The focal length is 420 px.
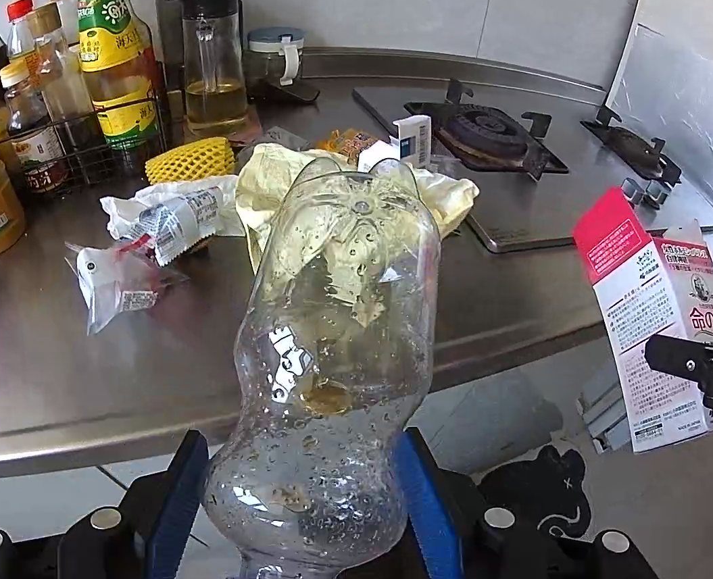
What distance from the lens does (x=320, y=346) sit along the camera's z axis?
11.5cm

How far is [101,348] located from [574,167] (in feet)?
2.120

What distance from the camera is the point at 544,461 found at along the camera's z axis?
42.93 inches

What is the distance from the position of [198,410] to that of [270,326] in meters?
0.163

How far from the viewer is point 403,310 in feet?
0.415

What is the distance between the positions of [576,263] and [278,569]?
16.72 inches

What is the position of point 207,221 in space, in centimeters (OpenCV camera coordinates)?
(-11.0, -5.3, 29.6)

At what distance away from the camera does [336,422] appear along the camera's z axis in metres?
0.109

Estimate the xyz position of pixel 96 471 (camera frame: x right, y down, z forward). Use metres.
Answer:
(-0.233, 0.162, 0.296)

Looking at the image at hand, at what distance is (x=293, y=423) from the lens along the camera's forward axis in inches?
4.23

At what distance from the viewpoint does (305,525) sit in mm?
94

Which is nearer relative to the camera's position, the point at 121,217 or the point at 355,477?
the point at 355,477

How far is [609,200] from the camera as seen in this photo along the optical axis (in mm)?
220

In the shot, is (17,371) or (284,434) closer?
(284,434)

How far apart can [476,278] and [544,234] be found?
0.117 m

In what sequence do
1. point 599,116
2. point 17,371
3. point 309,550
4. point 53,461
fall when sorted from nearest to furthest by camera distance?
1. point 309,550
2. point 53,461
3. point 17,371
4. point 599,116

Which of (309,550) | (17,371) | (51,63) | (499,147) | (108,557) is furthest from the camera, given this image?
(499,147)

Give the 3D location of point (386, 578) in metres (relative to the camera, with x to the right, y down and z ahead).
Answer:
(0.071, 0.512, 0.615)

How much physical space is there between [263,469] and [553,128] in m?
0.767

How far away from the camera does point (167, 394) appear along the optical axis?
25.1cm

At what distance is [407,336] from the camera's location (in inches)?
4.90

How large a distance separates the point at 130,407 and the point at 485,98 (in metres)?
0.755

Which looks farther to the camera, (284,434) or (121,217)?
(121,217)
